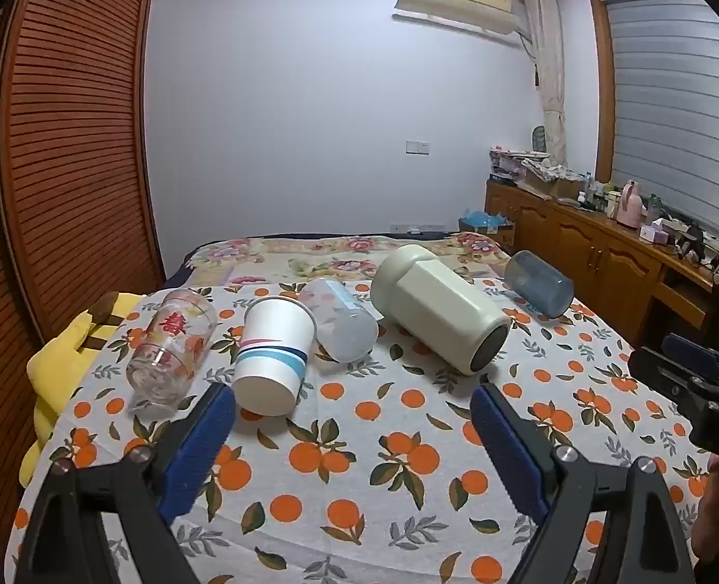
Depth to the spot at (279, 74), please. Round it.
167 cm from the camera.
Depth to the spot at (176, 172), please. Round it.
184 cm from the camera.
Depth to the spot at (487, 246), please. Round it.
137 cm from the camera.
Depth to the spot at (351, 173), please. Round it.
207 cm from the camera.
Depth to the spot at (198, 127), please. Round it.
173 cm from the camera.
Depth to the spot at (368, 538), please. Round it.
15 cm from the camera.
